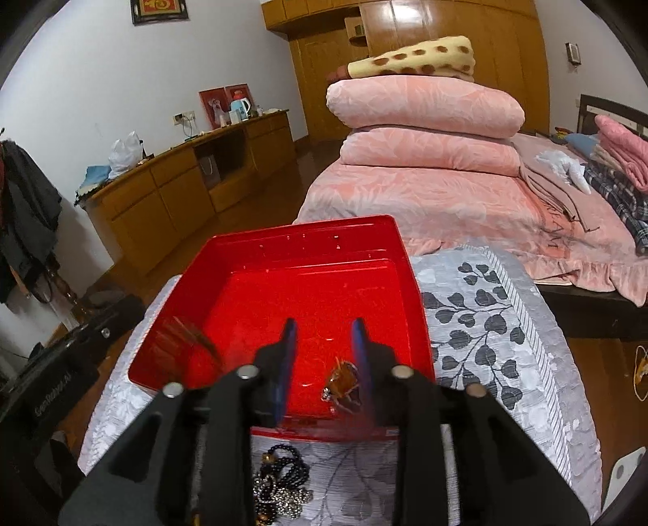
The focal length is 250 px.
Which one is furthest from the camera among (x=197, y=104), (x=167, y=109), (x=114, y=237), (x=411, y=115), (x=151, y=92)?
(x=197, y=104)

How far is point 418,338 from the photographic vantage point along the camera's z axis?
178mm

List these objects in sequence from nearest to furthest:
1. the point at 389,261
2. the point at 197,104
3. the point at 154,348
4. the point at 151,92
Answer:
the point at 154,348
the point at 389,261
the point at 151,92
the point at 197,104

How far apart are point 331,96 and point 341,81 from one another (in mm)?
68

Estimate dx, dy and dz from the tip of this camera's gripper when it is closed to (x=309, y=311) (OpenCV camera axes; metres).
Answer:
(-0.019, 0.015, 0.150)

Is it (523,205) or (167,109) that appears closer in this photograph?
(523,205)

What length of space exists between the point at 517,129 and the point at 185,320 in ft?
3.051

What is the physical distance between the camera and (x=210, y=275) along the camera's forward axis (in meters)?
0.308

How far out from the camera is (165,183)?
1277 mm

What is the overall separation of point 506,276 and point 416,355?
0.180 metres

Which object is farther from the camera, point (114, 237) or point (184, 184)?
point (184, 184)

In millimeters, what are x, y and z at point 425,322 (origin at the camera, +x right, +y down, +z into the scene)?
(69, 40, 160)

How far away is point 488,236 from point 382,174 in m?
0.367

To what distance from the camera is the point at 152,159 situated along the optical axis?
3.763ft

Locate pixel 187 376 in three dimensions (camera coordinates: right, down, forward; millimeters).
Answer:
(-152, 122, 224)

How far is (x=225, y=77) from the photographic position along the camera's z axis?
1926 millimetres

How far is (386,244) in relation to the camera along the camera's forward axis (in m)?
0.303

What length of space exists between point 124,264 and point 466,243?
1767mm

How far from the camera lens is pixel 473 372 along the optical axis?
18.0cm

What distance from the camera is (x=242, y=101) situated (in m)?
1.791

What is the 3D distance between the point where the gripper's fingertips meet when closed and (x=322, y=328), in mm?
131

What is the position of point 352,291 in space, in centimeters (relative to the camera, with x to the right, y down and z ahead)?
(3.2, 3.0, 29.2)

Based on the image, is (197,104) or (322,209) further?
(197,104)

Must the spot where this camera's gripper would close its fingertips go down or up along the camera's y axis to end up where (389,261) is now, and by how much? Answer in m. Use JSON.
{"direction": "up", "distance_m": 0.042}

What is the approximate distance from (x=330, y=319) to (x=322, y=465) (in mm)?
153

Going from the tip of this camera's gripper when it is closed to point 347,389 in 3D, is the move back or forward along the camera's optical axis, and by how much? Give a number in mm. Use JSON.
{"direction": "forward", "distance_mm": 54}

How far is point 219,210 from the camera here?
174.5 cm
